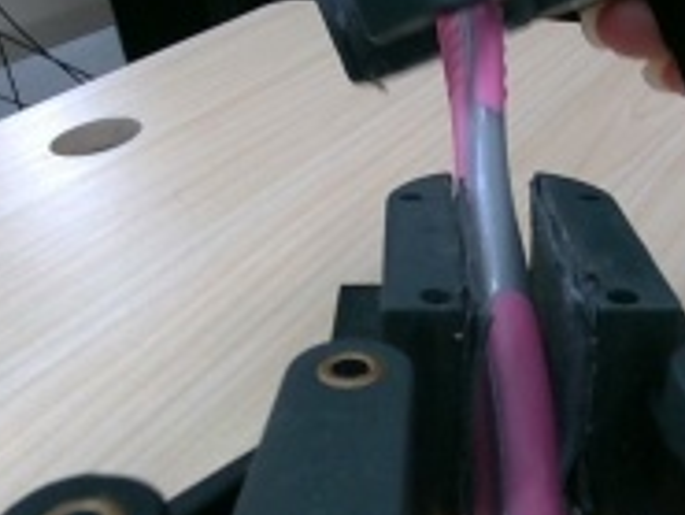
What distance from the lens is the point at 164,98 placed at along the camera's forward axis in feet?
1.627

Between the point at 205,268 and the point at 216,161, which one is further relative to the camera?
the point at 216,161

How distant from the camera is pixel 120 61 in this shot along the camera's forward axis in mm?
1845

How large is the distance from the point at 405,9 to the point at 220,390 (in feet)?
0.575

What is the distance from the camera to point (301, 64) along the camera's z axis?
0.515 m

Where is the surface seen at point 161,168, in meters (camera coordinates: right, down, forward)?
(-0.089, -0.045, 0.410)

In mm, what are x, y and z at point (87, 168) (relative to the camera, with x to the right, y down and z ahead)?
(-129, -46, 423)

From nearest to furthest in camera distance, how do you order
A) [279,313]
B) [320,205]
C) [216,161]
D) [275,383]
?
[275,383] → [279,313] → [320,205] → [216,161]

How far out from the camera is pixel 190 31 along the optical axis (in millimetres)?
1493

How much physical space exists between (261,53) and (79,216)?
0.701 feet

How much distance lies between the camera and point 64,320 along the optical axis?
1.018 feet

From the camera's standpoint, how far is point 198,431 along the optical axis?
0.249 metres

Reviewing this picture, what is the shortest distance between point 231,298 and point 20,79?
1.554 metres

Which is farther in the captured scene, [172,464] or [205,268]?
[205,268]

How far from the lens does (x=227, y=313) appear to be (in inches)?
11.73

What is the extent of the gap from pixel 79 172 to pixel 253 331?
0.184 meters

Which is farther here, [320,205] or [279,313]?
[320,205]

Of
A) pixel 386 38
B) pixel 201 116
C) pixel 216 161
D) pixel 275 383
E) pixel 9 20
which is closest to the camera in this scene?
pixel 386 38

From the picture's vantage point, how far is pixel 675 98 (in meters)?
0.395

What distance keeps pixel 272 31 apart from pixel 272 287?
32.5 centimetres

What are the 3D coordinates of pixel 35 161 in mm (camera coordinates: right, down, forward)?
(-162, -52, 443)

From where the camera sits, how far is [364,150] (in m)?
0.393
